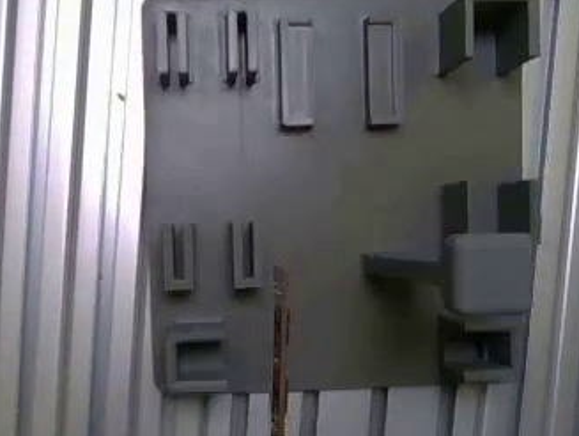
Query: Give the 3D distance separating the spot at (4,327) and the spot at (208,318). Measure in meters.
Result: The straight-line distance between the spot at (4,327) and the spot at (208,318) is 0.112 m.
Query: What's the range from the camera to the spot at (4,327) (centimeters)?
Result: The estimated depth of the spot at (4,327) from the camera is 36.7 cm.
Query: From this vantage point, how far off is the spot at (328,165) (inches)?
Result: The distance between the lens and the spot at (328,165) is 15.3 in.
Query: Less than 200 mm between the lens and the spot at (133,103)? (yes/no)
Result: No
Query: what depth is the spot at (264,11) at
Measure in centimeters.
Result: The range from the camera to the spot at (264,11) is 38.5 cm.
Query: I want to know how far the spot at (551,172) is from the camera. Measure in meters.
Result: Measured from the camera, the spot at (551,172) is 0.414 m away.
